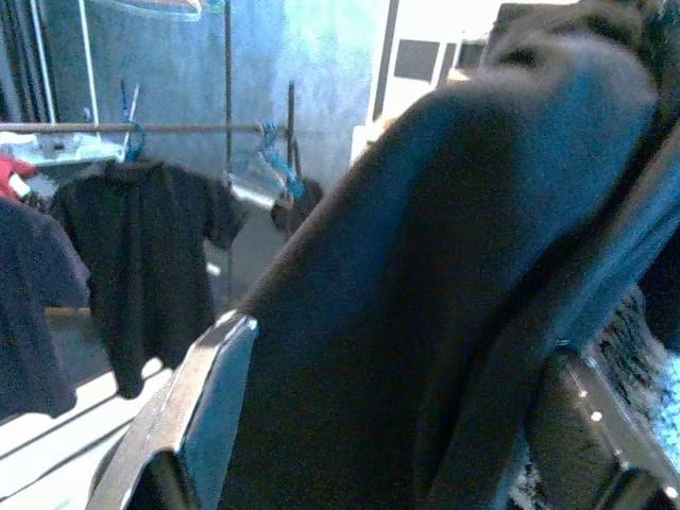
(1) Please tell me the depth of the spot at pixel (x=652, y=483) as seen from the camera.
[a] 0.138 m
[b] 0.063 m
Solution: b
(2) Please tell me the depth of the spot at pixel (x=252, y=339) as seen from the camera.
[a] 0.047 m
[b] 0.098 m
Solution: b
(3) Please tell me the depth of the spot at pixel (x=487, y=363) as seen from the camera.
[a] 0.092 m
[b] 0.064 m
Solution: a
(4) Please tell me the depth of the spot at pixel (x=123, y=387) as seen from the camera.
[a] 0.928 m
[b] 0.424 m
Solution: a
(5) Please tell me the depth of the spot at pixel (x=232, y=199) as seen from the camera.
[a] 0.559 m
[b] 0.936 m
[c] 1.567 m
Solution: b
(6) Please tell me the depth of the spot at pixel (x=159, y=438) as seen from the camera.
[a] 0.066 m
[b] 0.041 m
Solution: a
